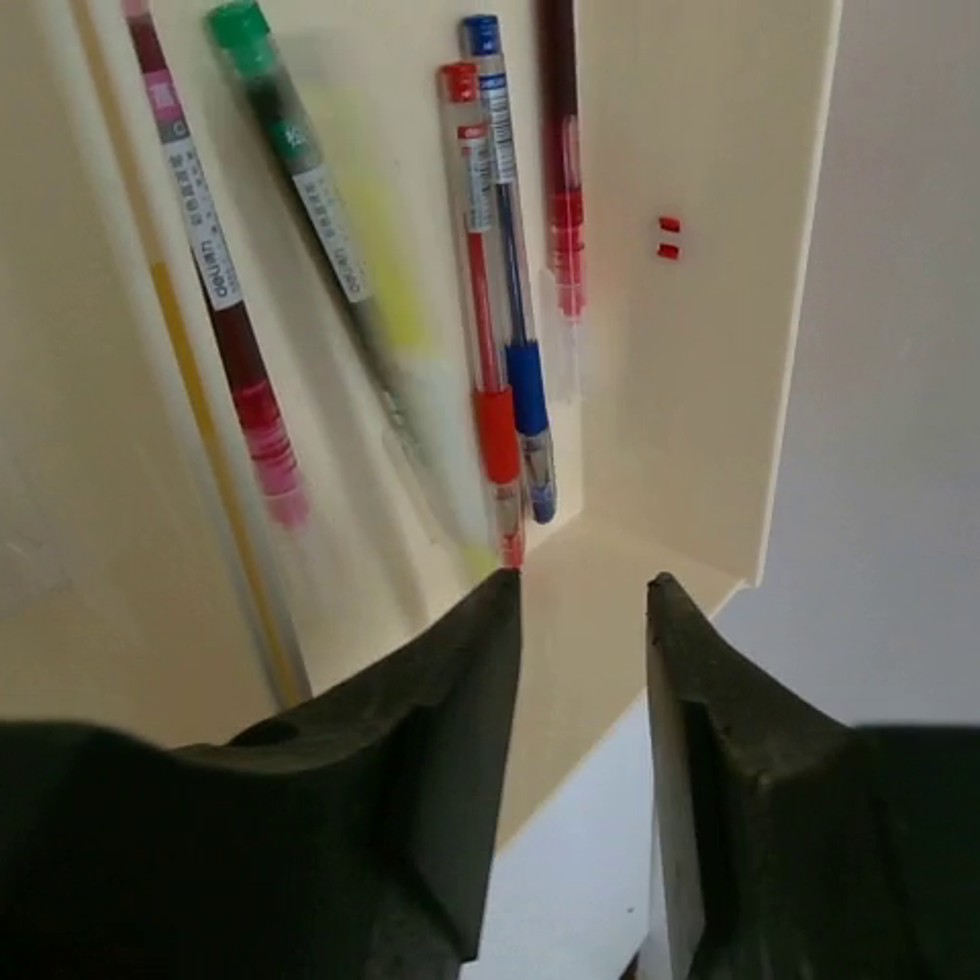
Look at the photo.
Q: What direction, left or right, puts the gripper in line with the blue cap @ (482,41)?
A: left
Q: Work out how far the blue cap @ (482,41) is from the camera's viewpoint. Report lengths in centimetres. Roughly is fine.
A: 18 centimeters
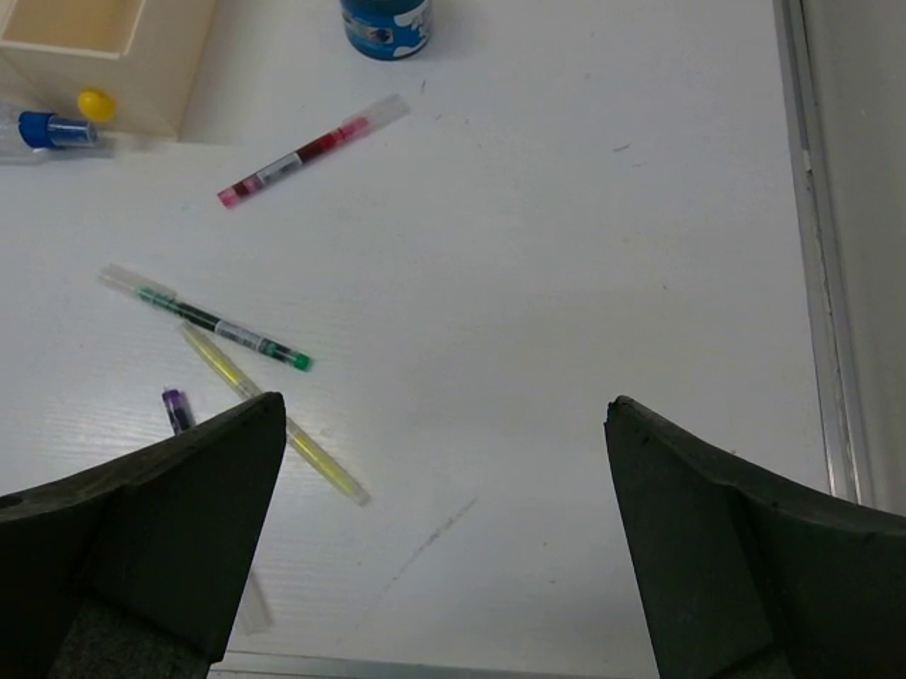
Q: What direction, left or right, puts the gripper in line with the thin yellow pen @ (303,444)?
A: left
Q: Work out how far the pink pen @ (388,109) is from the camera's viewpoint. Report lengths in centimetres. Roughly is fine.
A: 39 centimeters
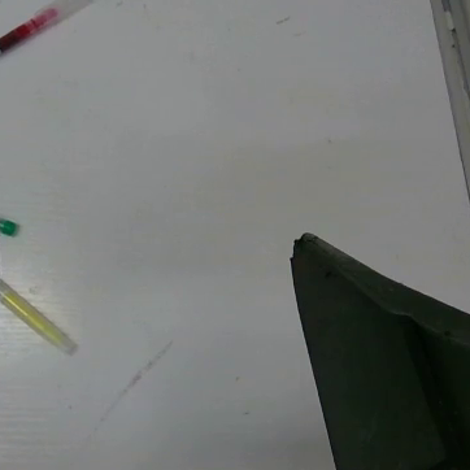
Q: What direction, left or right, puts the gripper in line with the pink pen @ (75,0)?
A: left
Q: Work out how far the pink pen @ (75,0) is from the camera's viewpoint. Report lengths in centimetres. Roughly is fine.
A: 41 centimeters
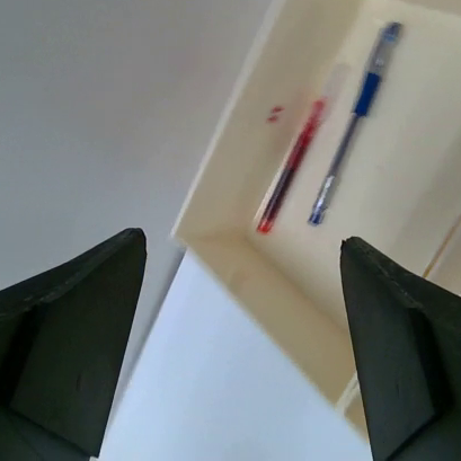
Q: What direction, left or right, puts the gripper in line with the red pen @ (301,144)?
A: right
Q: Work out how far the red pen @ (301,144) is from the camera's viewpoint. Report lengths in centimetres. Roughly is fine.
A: 35 centimeters
